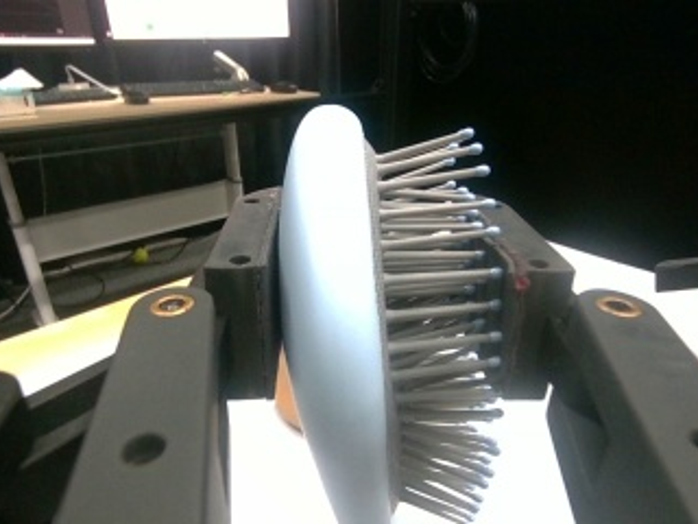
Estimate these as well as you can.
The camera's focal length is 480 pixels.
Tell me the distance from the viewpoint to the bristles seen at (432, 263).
approximately 0.1 m
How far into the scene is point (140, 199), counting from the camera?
approximately 1.7 m
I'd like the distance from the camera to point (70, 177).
approximately 1.6 m
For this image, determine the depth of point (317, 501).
approximately 0.3 m
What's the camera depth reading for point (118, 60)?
approximately 1.5 m
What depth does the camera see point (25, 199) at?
approximately 1.5 m
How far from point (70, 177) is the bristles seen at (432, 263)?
approximately 1.8 m
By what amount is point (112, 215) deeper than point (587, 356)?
approximately 1.6 m
